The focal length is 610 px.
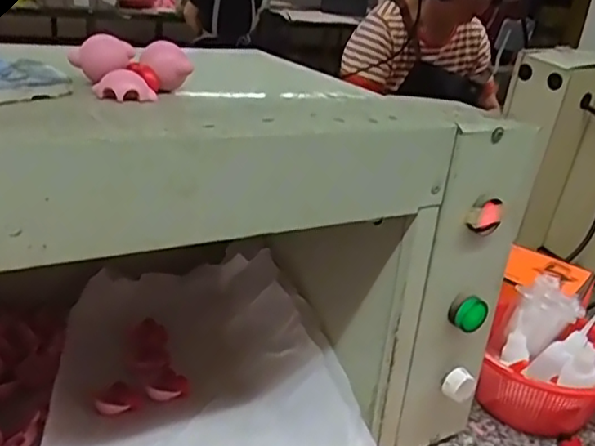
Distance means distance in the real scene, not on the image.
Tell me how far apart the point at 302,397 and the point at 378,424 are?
0.068 m

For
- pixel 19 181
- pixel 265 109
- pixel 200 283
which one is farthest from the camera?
pixel 200 283

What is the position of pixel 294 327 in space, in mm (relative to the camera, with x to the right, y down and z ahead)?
(-3, 93, 542)

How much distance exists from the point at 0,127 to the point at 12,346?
0.322 meters

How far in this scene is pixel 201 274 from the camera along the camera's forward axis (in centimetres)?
62.7

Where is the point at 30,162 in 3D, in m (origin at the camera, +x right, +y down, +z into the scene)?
(-0.117, -0.026, 0.270)

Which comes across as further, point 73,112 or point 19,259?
point 73,112

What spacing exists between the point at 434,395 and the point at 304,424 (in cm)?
11.2

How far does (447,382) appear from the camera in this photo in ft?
1.608

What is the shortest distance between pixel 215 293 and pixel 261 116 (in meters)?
0.299

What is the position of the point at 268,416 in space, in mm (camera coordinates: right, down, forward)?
(-25, 163, 518)

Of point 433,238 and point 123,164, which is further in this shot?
point 433,238

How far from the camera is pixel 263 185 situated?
336 millimetres

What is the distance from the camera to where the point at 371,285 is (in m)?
0.478

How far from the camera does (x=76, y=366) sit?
0.527m

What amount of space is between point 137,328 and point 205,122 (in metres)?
0.333

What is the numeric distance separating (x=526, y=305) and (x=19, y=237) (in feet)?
1.588

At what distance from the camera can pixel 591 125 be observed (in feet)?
2.697

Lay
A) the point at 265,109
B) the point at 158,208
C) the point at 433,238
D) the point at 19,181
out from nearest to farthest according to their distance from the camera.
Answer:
the point at 19,181 < the point at 158,208 < the point at 265,109 < the point at 433,238

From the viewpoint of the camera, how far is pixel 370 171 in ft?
1.230

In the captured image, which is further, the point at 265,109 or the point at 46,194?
the point at 265,109

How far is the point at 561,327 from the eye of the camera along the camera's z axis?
23.69 inches

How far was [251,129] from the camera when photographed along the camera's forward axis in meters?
0.328
